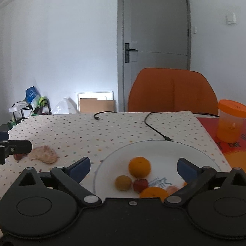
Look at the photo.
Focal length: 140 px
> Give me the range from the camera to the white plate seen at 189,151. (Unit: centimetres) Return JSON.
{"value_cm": 24.9}
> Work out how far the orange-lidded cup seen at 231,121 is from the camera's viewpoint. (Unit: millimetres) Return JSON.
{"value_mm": 294}
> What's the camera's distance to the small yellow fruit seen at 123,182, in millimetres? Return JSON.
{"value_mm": 206}
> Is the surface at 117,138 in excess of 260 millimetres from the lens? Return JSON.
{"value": true}
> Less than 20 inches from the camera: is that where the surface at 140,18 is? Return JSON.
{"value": false}
